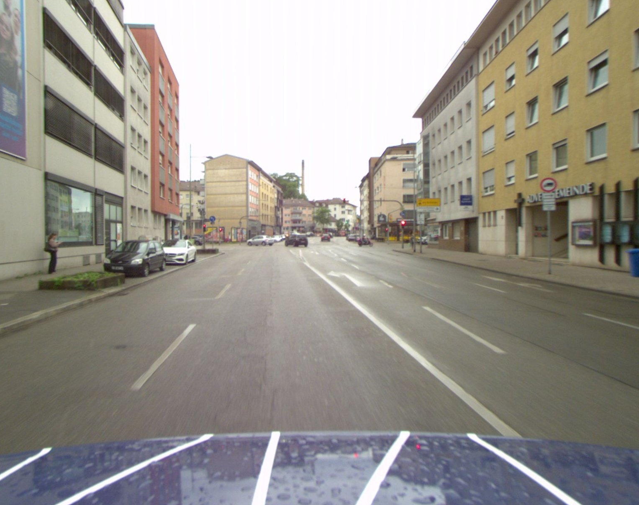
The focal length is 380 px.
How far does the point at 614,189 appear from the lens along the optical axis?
53.9ft

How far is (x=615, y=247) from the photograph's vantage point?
53.6ft

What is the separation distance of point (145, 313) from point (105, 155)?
15896mm

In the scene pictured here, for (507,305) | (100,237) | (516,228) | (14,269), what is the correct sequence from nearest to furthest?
(507,305)
(14,269)
(100,237)
(516,228)

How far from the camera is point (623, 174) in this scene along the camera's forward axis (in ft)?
52.4

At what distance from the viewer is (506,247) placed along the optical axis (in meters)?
25.6

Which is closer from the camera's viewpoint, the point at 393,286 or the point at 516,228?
the point at 393,286

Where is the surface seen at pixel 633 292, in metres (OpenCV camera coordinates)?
(8.90, 1.13, 12.20)

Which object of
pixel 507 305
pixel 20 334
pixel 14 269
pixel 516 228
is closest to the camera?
pixel 20 334

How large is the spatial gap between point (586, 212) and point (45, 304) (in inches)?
817

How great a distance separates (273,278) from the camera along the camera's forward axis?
15.1m

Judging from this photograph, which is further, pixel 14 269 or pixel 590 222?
pixel 590 222

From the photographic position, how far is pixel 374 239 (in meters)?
79.9

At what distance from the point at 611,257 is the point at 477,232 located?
14547 millimetres

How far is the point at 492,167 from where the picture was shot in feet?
90.0

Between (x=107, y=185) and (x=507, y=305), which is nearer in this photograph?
(x=507, y=305)

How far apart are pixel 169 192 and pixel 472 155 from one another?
2687 centimetres

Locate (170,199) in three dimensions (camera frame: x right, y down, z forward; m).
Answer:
(-14.75, -5.20, 35.56)

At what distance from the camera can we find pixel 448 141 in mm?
36068

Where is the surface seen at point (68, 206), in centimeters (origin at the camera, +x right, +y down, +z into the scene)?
(-1162, -211, 1628)

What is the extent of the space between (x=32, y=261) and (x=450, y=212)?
31887mm

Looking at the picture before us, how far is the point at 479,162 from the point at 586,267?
13479mm

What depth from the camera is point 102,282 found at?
10908 mm
